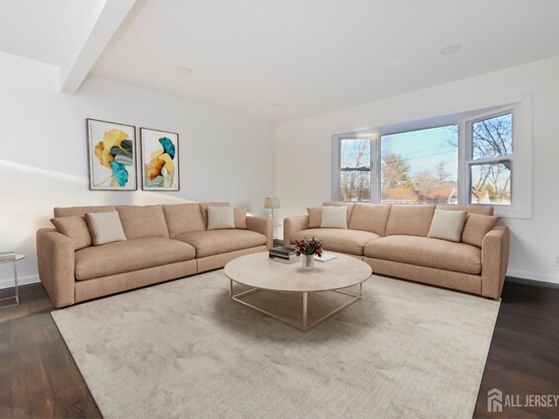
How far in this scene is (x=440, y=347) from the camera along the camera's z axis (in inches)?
73.2

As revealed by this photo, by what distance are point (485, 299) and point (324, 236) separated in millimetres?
1884

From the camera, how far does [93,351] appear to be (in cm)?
180

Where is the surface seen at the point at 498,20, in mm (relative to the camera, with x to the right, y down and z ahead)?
(1859, -1610, 2432)

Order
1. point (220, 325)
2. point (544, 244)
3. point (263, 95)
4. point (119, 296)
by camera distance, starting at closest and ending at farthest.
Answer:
point (220, 325) → point (119, 296) → point (544, 244) → point (263, 95)

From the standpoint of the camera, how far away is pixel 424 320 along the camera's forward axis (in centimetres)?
225

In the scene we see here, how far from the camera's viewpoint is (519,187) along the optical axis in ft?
11.2

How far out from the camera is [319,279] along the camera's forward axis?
2.20 meters

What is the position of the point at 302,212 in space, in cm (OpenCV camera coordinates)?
(45, 7, 557)

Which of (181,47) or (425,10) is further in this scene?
(181,47)

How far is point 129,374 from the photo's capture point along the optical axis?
1577mm

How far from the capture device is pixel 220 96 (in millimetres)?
4299

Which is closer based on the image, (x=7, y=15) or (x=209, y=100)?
(x=7, y=15)

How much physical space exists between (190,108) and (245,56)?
182 centimetres

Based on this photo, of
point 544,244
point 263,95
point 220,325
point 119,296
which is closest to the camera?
point 220,325

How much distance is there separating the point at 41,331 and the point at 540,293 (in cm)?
441

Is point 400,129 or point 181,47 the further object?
point 400,129

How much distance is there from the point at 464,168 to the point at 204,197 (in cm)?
390

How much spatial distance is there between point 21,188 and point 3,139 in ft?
1.73

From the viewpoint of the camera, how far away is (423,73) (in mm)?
3477

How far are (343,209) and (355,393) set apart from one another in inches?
126

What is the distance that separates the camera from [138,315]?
7.63 feet

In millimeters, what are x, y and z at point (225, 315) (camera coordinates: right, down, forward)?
(-438, 862, 2312)
